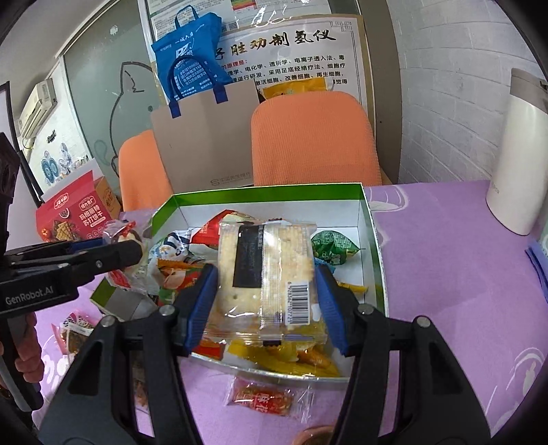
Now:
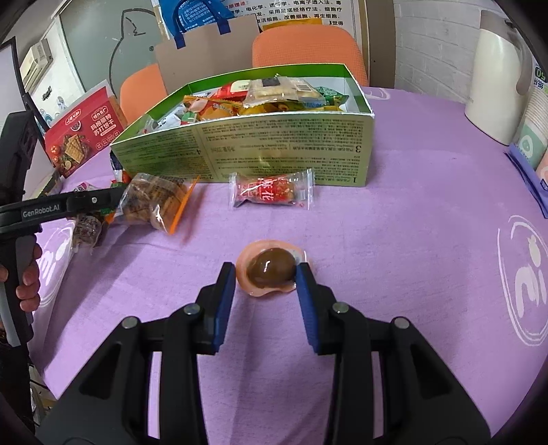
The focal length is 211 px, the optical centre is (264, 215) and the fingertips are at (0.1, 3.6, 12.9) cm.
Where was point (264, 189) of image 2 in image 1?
[260, 402]
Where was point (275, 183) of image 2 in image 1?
[272, 400]
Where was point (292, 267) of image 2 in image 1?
out of view
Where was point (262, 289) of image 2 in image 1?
out of view
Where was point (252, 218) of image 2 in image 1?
[244, 421]
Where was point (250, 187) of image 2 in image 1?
[246, 398]
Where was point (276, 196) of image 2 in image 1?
[270, 410]
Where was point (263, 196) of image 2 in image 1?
[257, 408]
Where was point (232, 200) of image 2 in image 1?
[226, 399]
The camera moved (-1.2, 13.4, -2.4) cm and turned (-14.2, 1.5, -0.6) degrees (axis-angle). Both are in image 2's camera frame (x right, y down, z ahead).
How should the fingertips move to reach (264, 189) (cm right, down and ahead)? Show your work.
Match in image 1: (260, 402)
Lens distortion: too large to triangulate
Depth ≈ 16.3 cm
Right of the camera = (x − centre x) × depth / focal length = (264 − 264) × 16.3 / 211 = 0.0 cm
Down from the camera = (y − centre y) × depth / focal length = (189 − 215) × 16.3 / 211 = -2.0 cm
Offset = (right, down, depth) − fingertips = (0.0, -2.0, 16.3) − (0.1, 3.6, 12.9) = (-0.1, -5.6, 3.4) cm
Between the fingers? no
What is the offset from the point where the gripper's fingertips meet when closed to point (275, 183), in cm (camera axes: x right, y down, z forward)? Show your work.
Match in image 1: (272, 400)
Lens distortion: too large to triangulate
Depth ≈ 16.2 cm
Right of the camera = (x − centre x) × depth / focal length = (275 − 264) × 16.2 / 211 = 0.8 cm
Down from the camera = (y − centre y) × depth / focal length = (183 − 215) × 16.2 / 211 = -2.5 cm
Offset = (right, down, depth) − fingertips = (0.8, -2.5, 16.2) − (0.1, 3.6, 12.9) = (0.7, -6.1, 3.3) cm
Between the fingers? no
